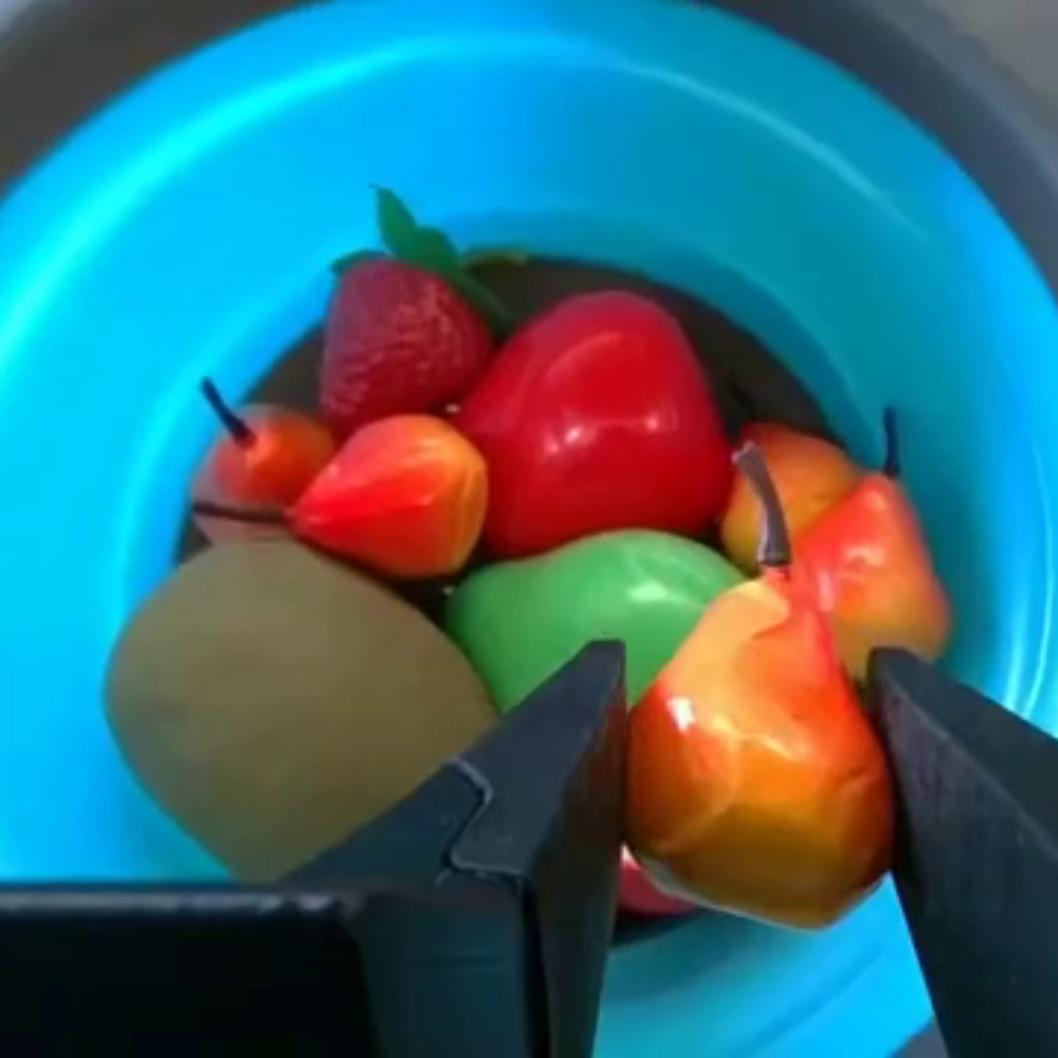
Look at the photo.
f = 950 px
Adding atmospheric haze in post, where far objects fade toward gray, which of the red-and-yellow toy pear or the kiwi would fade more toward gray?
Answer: The kiwi
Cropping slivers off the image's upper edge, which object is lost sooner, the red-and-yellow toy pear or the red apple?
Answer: The red apple
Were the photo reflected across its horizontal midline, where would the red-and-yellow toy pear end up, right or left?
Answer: Right
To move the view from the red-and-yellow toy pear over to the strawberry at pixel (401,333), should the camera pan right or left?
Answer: Left
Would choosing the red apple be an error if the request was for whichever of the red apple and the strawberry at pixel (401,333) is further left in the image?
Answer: Yes
